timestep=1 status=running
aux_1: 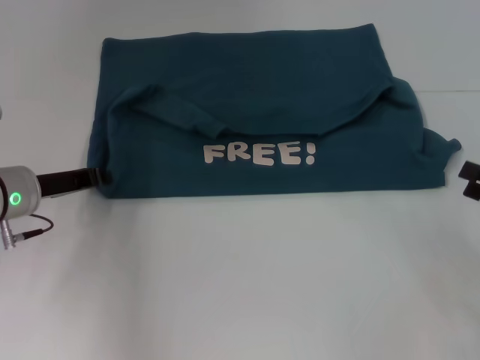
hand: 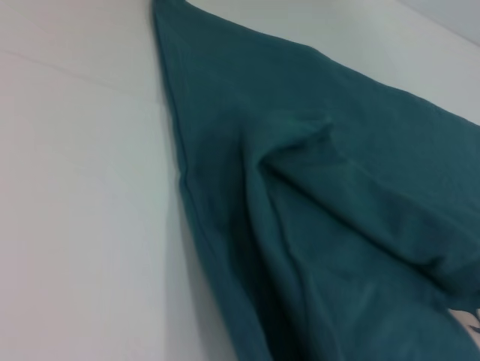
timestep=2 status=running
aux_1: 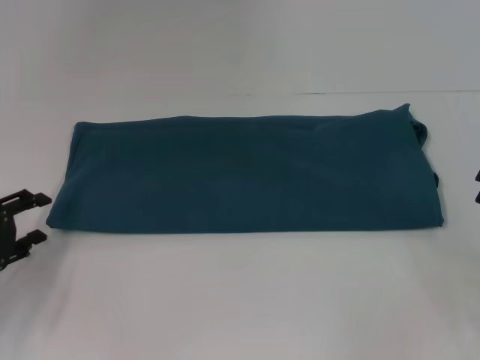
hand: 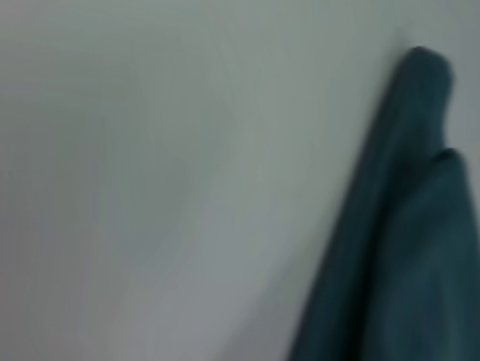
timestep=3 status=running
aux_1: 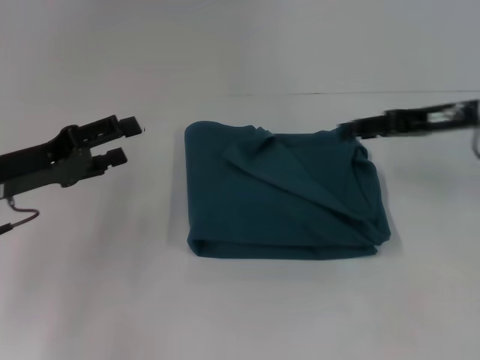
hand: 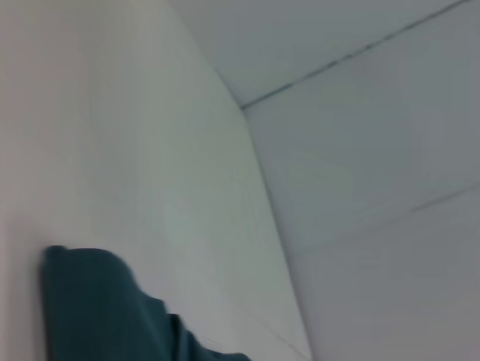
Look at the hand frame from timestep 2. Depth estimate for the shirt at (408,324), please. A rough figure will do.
31 cm.

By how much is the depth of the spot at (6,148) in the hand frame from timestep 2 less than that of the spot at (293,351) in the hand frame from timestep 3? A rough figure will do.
66 cm.

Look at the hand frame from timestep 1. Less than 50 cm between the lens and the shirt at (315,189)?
Yes.

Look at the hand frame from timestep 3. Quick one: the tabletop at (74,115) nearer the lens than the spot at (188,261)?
Yes.

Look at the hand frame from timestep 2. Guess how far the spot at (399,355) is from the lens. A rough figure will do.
30 cm.

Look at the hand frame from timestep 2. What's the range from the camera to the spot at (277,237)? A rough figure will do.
25 cm.

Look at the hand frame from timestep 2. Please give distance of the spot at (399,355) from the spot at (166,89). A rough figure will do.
14 cm.

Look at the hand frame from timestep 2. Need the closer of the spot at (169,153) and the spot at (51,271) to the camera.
The spot at (51,271).

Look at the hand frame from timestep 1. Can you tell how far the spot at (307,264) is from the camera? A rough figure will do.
27 cm.

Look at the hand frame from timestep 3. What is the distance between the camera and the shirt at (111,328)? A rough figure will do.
32 cm.

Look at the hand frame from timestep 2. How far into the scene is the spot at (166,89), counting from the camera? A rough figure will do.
20 cm.

